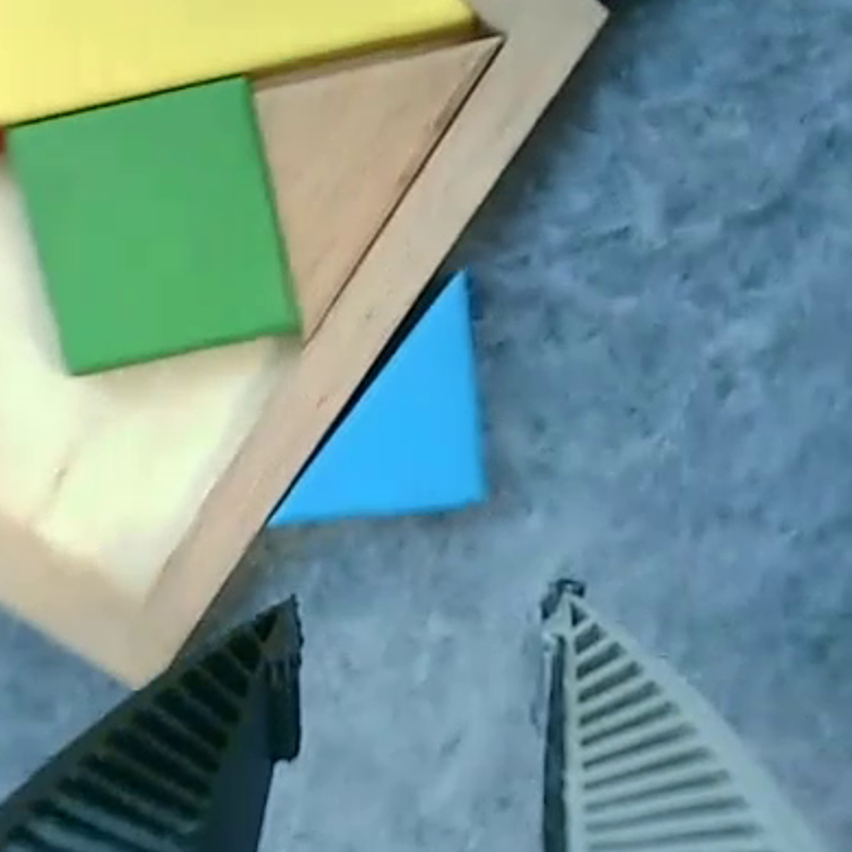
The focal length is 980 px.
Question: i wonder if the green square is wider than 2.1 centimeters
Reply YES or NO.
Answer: YES.

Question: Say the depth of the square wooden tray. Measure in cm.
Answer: About 13.7 centimeters.

